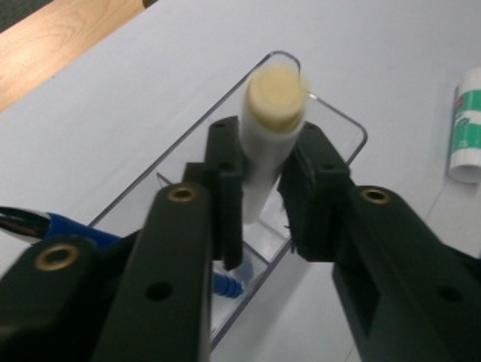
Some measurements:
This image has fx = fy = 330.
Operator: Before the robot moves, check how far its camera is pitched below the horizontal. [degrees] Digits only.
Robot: 66
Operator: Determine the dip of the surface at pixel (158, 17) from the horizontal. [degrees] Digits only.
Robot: 0
